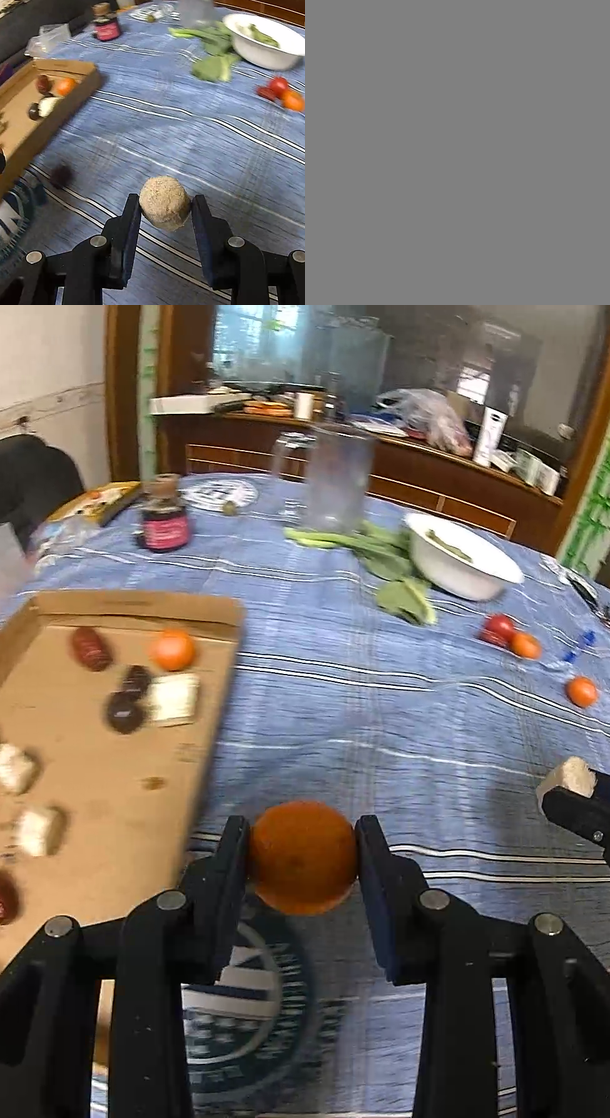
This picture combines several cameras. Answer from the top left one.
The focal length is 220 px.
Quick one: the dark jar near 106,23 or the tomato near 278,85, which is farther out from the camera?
dark jar

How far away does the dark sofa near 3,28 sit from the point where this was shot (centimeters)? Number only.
79.8

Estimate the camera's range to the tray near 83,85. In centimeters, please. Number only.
28.3

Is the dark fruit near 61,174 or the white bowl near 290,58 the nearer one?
dark fruit

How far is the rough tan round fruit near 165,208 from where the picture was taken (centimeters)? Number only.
10.5

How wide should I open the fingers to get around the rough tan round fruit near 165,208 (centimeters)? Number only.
2.6

